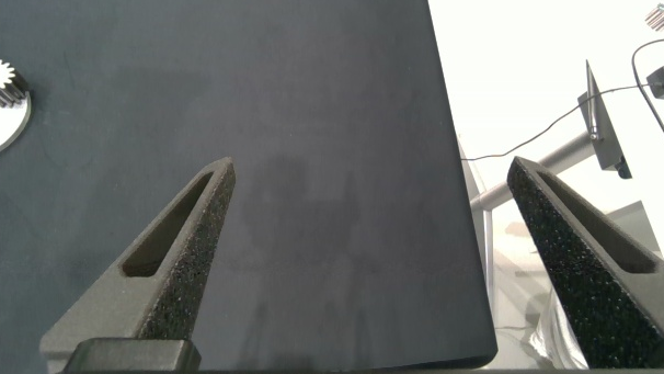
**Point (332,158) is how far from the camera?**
44.5 centimetres

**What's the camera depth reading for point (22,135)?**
39.1 centimetres

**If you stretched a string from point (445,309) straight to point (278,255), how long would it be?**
19.7 centimetres

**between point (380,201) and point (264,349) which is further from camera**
point (380,201)

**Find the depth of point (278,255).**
39.0 centimetres

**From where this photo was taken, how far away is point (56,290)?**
34.2 centimetres

